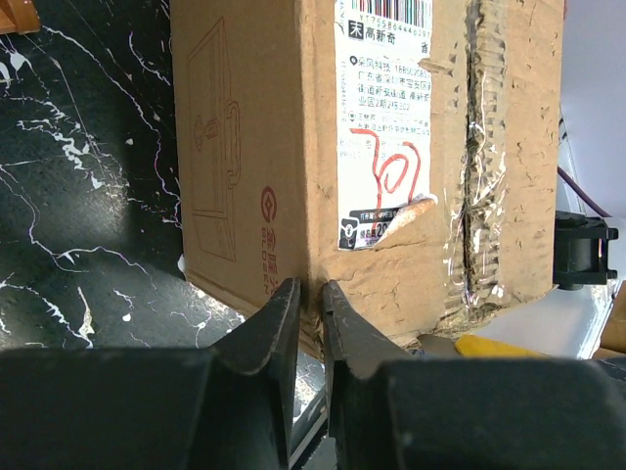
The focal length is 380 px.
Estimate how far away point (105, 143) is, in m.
0.26
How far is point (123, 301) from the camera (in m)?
0.28
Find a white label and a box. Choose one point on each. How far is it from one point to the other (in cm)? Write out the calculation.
White label: pixel (381, 34), depth ≈ 14.9 cm
Box: pixel (368, 142), depth ≈ 15.0 cm
Difference across the image ≈ 4.3 cm
Depth difference = 15.0 − 14.9 = 0.1 cm
Straight-line distance = √(difference across the image² + depth difference²) = √(4.3² + 0.1²) = 4.3 cm
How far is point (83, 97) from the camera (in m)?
0.25
